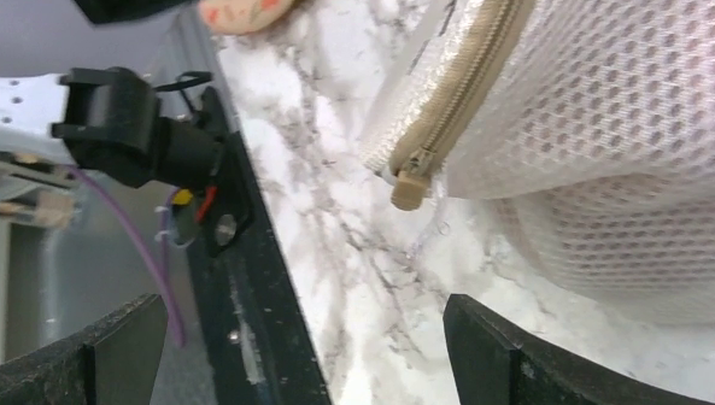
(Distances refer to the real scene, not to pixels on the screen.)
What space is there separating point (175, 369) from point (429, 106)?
445 mm

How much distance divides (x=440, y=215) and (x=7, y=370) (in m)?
0.26

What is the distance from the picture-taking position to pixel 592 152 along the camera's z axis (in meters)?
0.15

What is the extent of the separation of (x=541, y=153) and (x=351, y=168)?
0.24 meters

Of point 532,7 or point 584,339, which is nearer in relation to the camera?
point 532,7

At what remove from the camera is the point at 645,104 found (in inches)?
5.45

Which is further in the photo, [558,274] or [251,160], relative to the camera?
[251,160]

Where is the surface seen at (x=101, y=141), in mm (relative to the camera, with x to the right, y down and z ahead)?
(-208, -50, 416)

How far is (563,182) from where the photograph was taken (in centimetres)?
15.6

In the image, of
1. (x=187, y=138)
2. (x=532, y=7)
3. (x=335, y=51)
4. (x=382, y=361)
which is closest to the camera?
(x=532, y=7)

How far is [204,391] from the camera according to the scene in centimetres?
44.8

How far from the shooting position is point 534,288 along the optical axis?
0.27 m

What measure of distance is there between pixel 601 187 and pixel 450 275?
0.501 ft

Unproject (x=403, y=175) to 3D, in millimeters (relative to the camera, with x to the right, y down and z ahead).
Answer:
(13, -8, 158)

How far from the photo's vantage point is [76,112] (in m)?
0.42

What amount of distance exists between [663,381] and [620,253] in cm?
8.3

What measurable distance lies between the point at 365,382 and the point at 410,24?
24.8cm

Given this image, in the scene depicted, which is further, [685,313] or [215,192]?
[215,192]

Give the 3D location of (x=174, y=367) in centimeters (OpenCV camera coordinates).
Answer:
(-18.0, 16.2, 49.3)

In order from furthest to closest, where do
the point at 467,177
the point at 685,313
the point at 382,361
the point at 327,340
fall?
the point at 327,340 > the point at 382,361 > the point at 685,313 > the point at 467,177

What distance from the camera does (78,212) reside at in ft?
2.70

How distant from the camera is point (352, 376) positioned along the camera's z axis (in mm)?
337

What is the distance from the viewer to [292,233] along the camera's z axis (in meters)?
0.42
